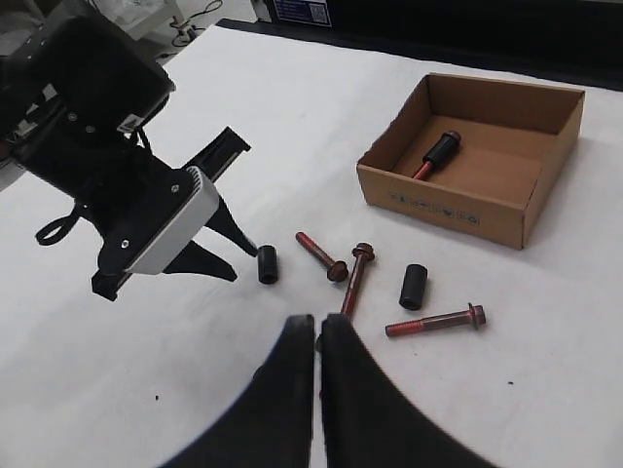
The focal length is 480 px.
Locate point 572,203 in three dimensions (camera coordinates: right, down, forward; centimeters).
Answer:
(21.9, -0.8, 40.8)

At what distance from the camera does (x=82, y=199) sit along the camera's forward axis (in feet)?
0.965

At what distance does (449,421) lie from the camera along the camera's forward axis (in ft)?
1.060

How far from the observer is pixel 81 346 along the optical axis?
1.484 feet

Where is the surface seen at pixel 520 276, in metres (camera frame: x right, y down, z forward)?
(0.162, 0.051, 0.377)

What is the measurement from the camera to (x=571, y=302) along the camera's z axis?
13.88 inches

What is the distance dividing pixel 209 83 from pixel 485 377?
57.1 centimetres

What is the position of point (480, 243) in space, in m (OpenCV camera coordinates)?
(0.141, 0.026, 0.407)

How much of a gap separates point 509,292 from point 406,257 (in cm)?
8.8

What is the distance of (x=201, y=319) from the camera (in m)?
0.435

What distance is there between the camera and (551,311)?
352mm

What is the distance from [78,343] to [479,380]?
362mm

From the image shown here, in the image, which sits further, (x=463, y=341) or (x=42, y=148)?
(x=463, y=341)

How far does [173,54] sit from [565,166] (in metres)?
2.634

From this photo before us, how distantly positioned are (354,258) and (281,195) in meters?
0.126

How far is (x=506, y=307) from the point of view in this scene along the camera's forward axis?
1.194 ft

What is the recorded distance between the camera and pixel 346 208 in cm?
47.6

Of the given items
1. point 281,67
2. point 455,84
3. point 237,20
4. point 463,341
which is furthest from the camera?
point 237,20

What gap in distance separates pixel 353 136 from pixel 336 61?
0.170 metres

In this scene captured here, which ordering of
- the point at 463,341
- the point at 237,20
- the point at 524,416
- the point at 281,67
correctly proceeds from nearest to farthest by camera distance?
the point at 524,416
the point at 463,341
the point at 281,67
the point at 237,20

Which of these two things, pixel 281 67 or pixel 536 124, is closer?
pixel 536 124

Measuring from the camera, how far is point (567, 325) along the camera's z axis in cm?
34.3
